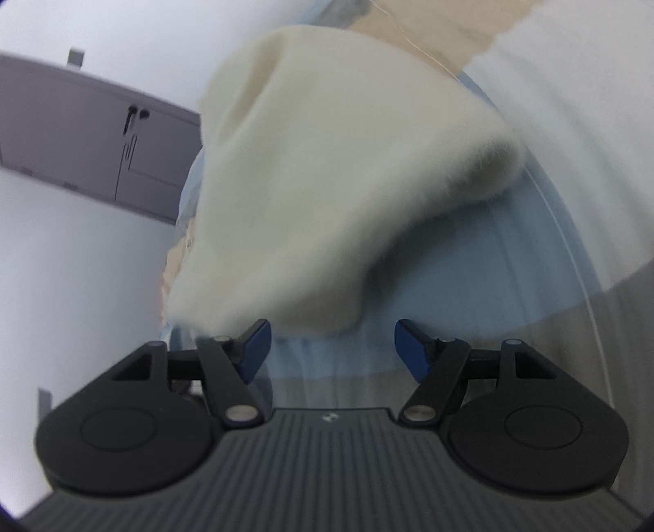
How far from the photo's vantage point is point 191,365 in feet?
0.262

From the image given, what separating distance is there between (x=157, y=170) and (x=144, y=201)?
313 millimetres

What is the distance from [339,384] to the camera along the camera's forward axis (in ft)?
0.579

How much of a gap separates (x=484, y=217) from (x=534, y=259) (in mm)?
35

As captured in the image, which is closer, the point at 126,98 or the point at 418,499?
the point at 418,499

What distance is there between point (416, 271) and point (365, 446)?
0.121 metres

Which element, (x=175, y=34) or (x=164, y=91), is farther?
(x=164, y=91)

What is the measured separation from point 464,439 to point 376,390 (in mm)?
118

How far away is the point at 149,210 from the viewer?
5.401ft

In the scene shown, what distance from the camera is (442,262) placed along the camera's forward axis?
0.148 m

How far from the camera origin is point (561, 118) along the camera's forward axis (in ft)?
0.351

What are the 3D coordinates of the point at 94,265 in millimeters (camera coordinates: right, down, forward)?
(-1349, 68, 1361)

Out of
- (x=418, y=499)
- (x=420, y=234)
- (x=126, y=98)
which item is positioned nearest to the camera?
(x=418, y=499)

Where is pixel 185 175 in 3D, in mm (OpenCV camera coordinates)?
(-769, -421, 1461)

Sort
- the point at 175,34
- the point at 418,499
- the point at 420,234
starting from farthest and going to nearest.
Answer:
the point at 175,34
the point at 420,234
the point at 418,499

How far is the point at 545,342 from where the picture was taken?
0.317 feet

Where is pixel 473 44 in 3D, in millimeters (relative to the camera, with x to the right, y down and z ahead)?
(104, -151, 162)

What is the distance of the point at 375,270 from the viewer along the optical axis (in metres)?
0.181

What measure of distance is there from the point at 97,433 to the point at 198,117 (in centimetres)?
141.4

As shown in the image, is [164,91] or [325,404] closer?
[325,404]

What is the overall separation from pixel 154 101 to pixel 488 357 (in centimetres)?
144.5

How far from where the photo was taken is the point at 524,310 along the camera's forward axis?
0.108 metres

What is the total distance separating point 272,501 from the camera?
0.035 meters
